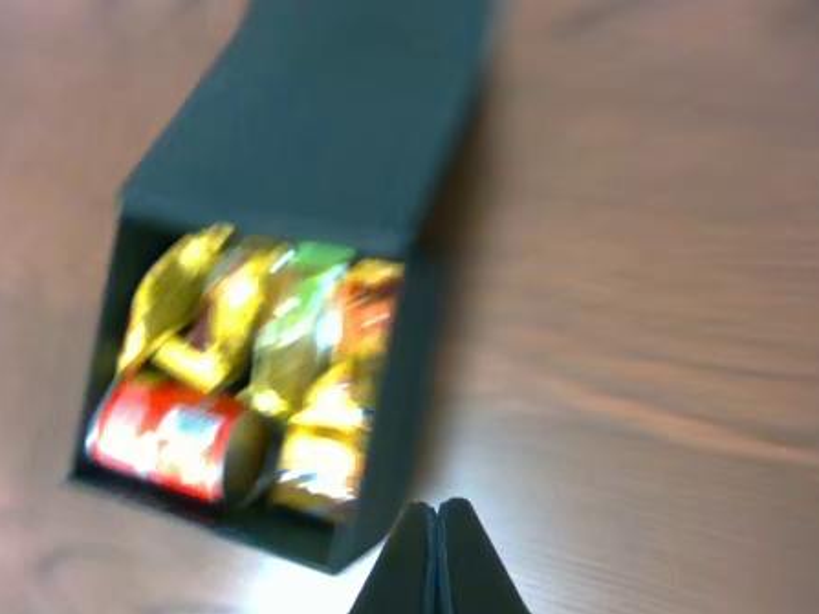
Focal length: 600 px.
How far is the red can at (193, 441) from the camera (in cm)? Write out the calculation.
Physical size ≈ 10.6 cm
Endpoints: (100, 410), (258, 463)
Size in the image = sqrt((258 - 100)^2 + (463 - 410)^2) = 167 px
Depth = focal length * physical size / size in the image = 600 * 10.6 / 167 = 38.1 cm
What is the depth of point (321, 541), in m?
0.353
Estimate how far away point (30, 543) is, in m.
0.477
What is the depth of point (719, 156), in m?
0.347
